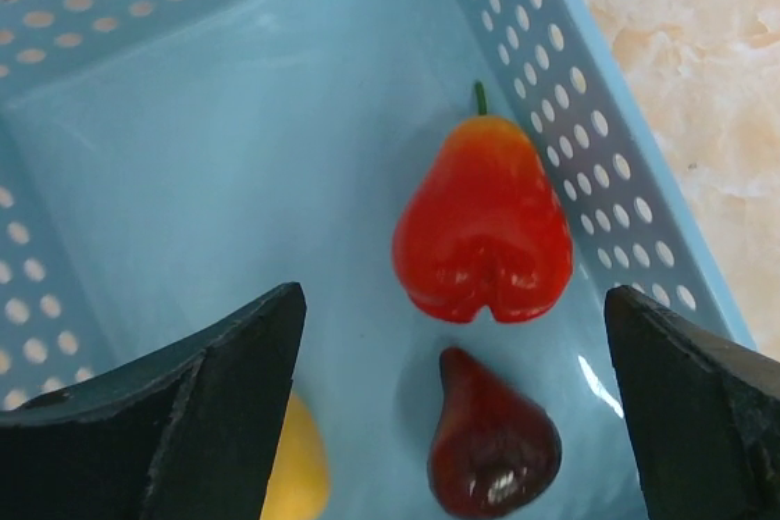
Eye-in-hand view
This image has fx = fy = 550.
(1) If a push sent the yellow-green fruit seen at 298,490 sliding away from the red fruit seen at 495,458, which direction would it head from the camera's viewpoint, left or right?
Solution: Left
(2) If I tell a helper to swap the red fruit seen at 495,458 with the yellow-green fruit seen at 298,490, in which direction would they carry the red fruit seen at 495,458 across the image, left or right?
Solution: Left
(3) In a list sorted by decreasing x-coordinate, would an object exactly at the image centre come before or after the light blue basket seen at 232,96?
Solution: Before
